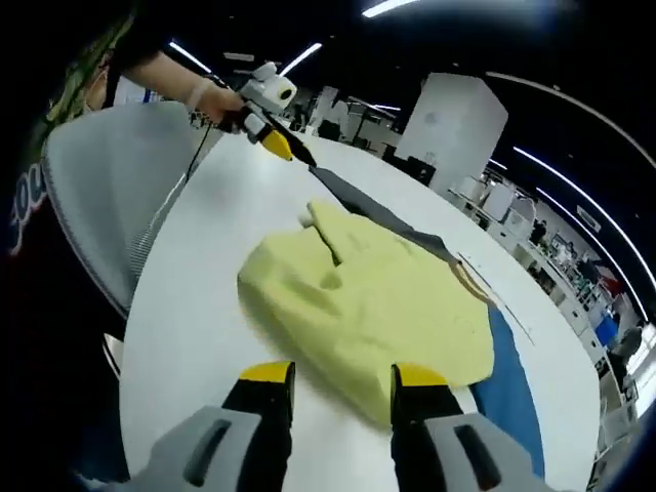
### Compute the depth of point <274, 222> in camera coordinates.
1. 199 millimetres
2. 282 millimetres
2

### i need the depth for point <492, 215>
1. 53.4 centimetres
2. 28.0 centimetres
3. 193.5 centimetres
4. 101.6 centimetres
3

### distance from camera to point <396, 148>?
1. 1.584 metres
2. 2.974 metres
2

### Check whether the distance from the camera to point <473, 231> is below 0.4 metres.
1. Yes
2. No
2

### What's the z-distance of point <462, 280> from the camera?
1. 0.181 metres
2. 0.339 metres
2

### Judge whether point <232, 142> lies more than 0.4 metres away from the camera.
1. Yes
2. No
1

